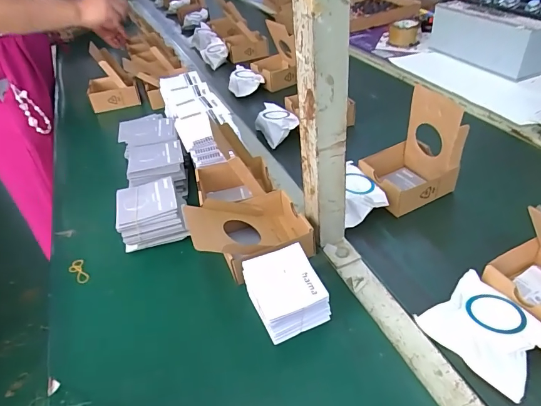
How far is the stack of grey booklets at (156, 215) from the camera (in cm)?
58.0
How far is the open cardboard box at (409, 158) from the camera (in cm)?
58.4
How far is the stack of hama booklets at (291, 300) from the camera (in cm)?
44.8
